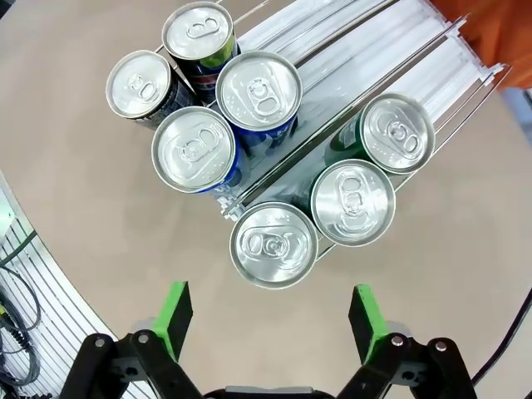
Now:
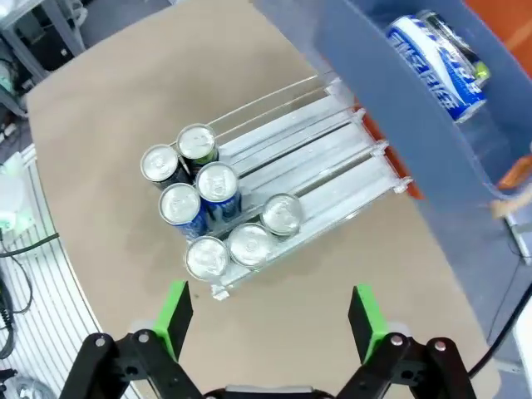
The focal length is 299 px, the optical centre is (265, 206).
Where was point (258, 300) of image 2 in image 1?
[336, 263]
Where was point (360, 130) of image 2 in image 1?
[422, 4]
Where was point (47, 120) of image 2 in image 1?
out of view
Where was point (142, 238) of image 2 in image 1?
[145, 207]
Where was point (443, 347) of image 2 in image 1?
on the gripper
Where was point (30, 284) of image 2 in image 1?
[33, 292]
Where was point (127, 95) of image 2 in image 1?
[82, 16]
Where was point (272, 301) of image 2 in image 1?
[356, 260]
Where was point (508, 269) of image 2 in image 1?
out of view
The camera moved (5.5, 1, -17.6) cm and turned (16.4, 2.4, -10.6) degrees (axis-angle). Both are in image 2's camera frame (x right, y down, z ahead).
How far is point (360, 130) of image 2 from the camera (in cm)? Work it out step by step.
In image 1: (422, 4)
Lens distortion: too large to triangulate
Estimated depth ≈ 53.2 cm
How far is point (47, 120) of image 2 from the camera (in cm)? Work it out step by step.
In image 1: out of view, so can't triangulate
Estimated depth ≈ 52.1 cm
